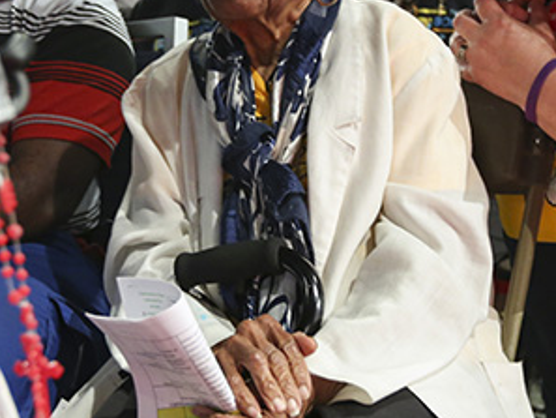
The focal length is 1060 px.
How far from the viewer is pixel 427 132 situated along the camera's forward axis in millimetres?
1609

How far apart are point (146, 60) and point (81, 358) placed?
0.87 m

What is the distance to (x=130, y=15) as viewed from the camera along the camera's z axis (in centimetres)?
367

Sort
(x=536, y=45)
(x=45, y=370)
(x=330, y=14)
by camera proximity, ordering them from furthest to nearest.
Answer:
(x=330, y=14) → (x=536, y=45) → (x=45, y=370)

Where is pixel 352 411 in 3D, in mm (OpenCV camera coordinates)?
(102, 275, 1458)

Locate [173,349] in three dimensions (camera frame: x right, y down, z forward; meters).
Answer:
(-0.13, 0.17, 1.27)

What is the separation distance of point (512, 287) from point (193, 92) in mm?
600

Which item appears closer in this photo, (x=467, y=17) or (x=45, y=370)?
(x=45, y=370)

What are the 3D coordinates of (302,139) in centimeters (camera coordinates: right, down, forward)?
(4, -11, 165)

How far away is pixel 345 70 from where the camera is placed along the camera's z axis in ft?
5.37

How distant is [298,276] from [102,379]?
1.17ft

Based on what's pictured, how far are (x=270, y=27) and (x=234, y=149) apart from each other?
24 cm

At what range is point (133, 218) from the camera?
1.75 m

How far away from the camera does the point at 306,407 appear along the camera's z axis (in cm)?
143

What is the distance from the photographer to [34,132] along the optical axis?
72.7 inches

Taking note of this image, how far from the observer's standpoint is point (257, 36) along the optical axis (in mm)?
1764

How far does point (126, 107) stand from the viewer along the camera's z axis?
182cm

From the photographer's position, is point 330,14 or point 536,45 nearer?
point 536,45

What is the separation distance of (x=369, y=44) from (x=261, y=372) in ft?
1.89

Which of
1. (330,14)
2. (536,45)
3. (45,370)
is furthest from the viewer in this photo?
(330,14)

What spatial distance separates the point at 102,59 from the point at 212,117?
35 centimetres

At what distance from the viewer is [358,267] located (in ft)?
5.30

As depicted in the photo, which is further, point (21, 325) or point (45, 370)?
point (21, 325)
